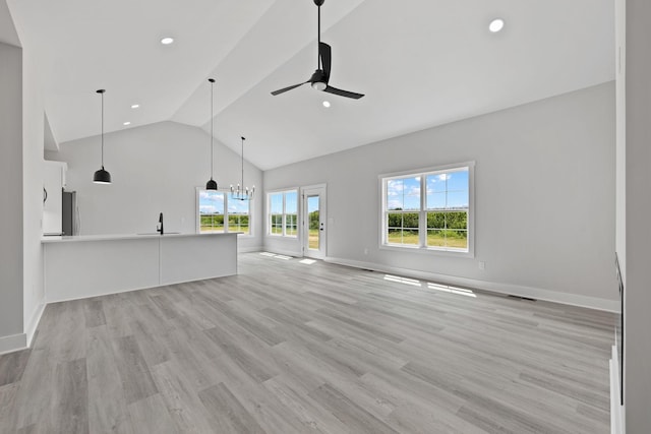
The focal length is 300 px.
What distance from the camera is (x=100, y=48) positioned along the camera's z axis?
10.3 ft

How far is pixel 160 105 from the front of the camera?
601cm

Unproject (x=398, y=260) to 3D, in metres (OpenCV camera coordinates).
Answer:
(1.51, 0.91, 6.15)

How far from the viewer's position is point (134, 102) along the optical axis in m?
5.33

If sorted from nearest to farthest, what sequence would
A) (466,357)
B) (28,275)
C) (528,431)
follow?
(528,431) → (466,357) → (28,275)

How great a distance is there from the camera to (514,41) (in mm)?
3482

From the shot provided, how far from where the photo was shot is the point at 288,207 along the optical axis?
374 inches

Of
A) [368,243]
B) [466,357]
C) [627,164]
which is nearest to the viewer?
[627,164]

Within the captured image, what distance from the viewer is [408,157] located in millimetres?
5977

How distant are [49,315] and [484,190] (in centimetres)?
636

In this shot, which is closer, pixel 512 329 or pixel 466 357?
pixel 466 357

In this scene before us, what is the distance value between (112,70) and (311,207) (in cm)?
560

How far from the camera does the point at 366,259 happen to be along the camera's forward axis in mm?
6836

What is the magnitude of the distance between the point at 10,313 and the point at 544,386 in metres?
4.47

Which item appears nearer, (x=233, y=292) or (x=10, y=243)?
(x=10, y=243)

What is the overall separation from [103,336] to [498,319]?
4286 millimetres

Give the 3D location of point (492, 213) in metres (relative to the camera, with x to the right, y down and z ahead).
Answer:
(2.70, -0.05, 4.79)

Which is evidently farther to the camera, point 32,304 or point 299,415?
point 32,304

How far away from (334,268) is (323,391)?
482cm

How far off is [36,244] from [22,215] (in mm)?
1011

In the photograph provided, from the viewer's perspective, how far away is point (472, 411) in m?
1.86

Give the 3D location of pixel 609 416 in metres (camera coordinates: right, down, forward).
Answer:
(1.72, 1.21, 1.80)

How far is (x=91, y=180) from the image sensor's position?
7.11 m
